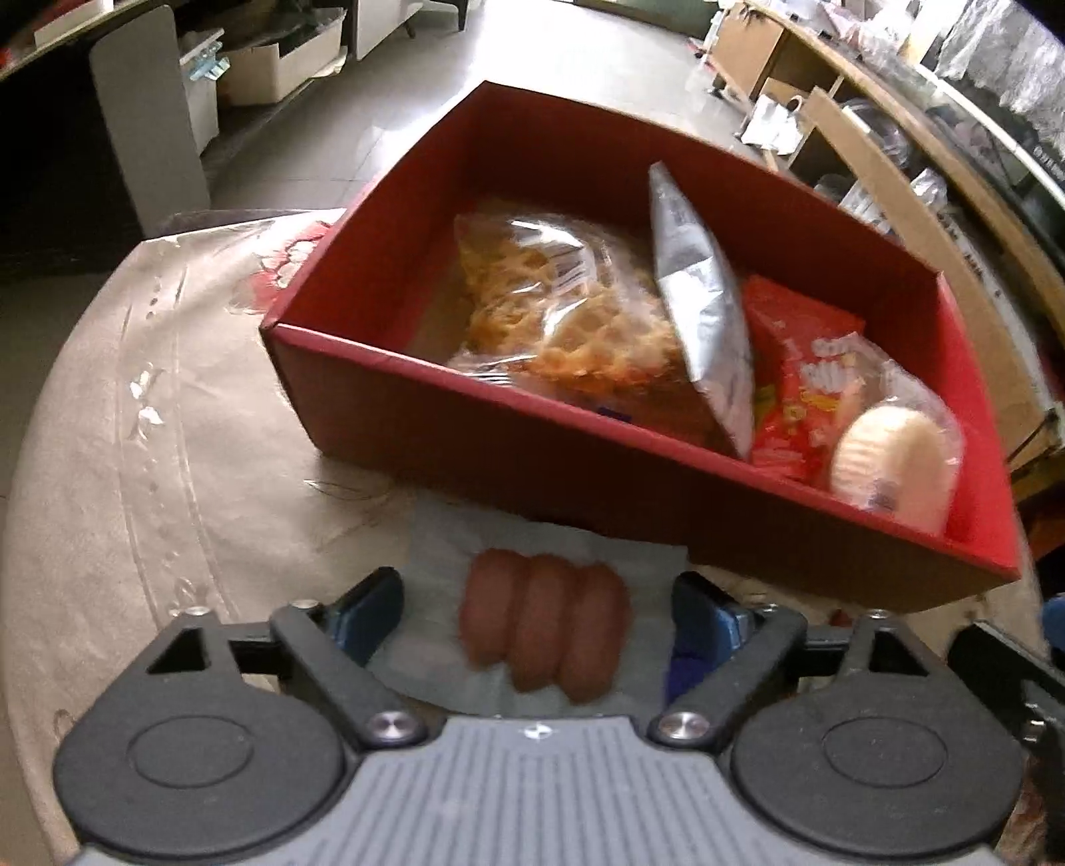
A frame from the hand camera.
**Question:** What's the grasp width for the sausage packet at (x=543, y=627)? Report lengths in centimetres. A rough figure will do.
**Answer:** About 5 centimetres across.

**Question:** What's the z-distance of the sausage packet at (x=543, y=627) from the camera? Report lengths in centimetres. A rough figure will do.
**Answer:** Around 14 centimetres.

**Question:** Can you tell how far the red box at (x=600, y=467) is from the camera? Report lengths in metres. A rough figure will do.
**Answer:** It's roughly 0.13 metres from the lens.

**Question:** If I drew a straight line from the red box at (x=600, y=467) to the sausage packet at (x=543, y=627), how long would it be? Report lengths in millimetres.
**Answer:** Around 52 millimetres, point to point.

